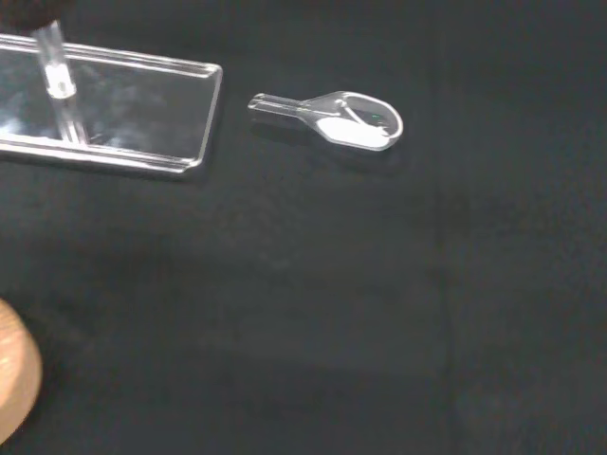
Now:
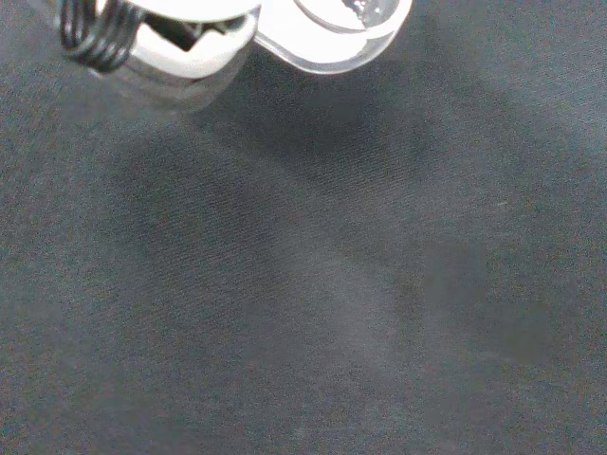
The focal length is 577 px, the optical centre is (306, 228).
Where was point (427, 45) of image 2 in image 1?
[443, 141]
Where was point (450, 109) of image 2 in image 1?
[456, 167]
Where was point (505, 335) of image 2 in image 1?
[483, 249]
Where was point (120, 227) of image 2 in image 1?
[342, 224]
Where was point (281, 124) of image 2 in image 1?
[388, 182]
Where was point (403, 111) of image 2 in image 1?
[436, 171]
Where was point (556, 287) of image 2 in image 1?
[504, 232]
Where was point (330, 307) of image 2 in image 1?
[416, 244]
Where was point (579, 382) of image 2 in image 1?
[514, 264]
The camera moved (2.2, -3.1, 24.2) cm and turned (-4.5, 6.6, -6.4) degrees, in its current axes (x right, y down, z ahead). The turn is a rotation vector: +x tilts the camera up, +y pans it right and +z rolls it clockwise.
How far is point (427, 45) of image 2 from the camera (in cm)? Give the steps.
Match in image 1: (443, 141)
Lens distortion: small
Without the rotation = (443, 141) rotated by (4.5, -6.6, 6.4) degrees = (387, 109)
Shift in y = 109 − 45 = 64 px
Pixels from centre = 109 − 228 = -119 px
Depth = (focal length × move down − pixels from centre × move ahead) / shift = (577 × (-3.1) − (-119) × 24.2) / 64 = (-1788.7 − (-2879.8)) / 64 = 1091.1 / 64 = 17.0 cm
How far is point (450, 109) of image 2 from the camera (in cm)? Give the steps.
Match in image 1: (456, 167)
Lens distortion: small
Without the rotation = (456, 167) rotated by (4.5, -6.6, 6.4) degrees = (396, 136)
Shift in x = 396 − 450 = -54 px
Pixels from centre = 396 − 306 = 90 px
Depth = (focal length × move right − pixels from centre × move ahead) / shift = (577 × 2.2 − 90 × 24.2) / (-54) = (1269.4 − 2178) / (-54) = -908.6 / (-54) = 16.8 cm
